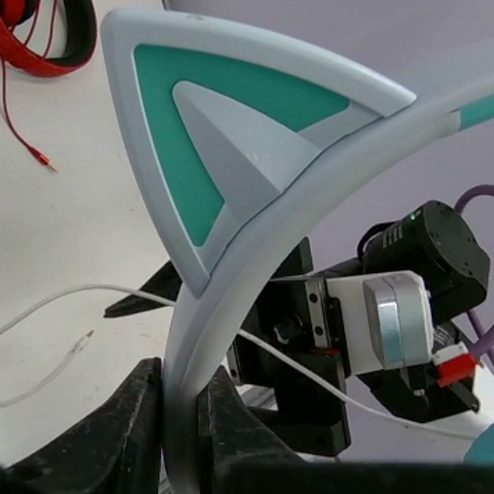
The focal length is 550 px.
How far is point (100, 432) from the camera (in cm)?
9.4
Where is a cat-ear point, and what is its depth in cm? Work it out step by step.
Location: (228, 153)
Opposite edges: (137, 10), (292, 181)
Apparent size = sqrt((292 - 137)**2 + (181 - 10)**2) = 231 px
Real size ~ 3.9 cm
Distance = focal length * real size / apparent size = 550 * 3.9 / 231 = 9.3 cm
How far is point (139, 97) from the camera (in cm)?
9.6
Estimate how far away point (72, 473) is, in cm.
7.4
